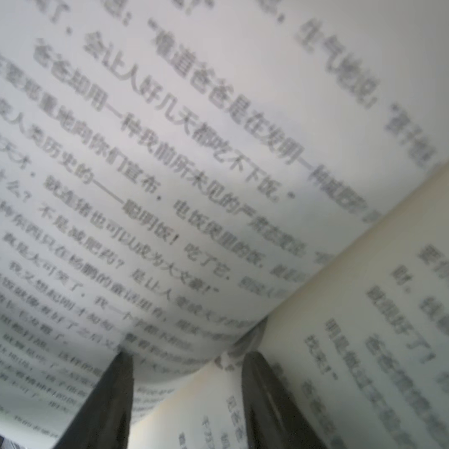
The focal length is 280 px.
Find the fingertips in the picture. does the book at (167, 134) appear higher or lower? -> higher
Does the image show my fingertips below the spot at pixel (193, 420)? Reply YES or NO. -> NO
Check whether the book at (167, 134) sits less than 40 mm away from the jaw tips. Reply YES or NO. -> NO
